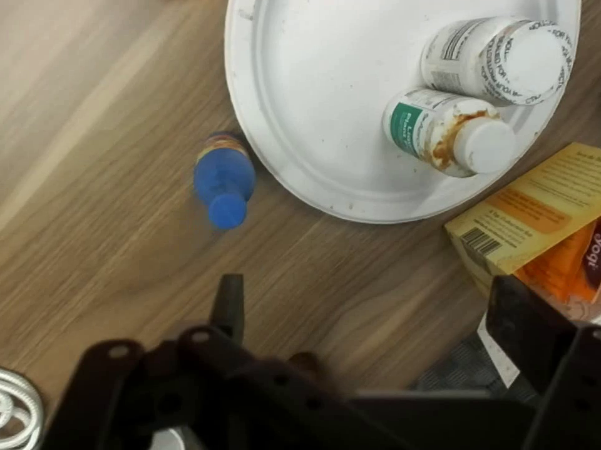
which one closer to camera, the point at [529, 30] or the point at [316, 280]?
the point at [529, 30]
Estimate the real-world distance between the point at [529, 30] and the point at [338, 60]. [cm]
10.9 cm
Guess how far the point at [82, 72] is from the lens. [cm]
26.7 cm
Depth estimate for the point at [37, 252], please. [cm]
30.0 cm
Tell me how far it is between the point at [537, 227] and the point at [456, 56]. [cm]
11.8 cm
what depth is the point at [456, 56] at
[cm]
25.4 cm
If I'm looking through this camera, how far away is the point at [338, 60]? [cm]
28.9 cm
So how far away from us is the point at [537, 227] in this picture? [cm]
29.0 cm
